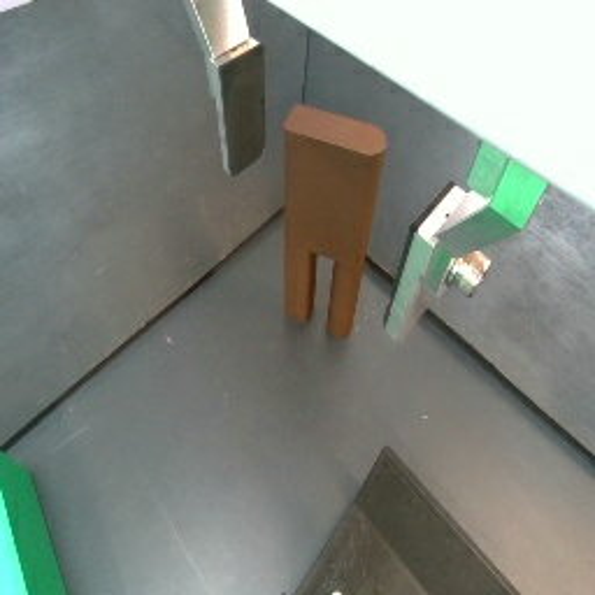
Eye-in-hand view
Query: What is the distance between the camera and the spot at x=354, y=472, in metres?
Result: It's roughly 0.278 metres from the lens.
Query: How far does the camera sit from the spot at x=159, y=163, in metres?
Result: Close to 0.329 metres.
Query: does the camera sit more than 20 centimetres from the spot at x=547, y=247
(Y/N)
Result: Y
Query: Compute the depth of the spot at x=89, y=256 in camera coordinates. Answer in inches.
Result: It's about 11.9 inches away.
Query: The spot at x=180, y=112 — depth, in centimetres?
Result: It's about 33.7 centimetres away.
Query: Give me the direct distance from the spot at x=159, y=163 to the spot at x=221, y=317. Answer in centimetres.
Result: It comes to 11.9 centimetres.
